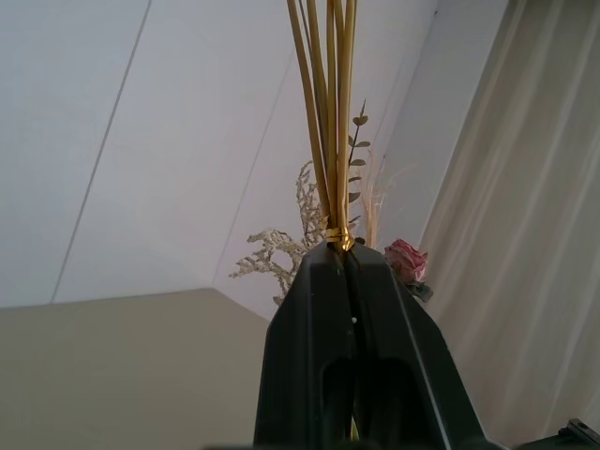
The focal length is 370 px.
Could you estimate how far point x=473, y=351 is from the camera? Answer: 1.041 m
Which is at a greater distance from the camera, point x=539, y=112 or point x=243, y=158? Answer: point x=539, y=112
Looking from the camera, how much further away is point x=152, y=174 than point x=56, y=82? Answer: 0.183 m
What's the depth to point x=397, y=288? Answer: 0.074 m
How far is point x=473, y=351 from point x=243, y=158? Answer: 0.827 m
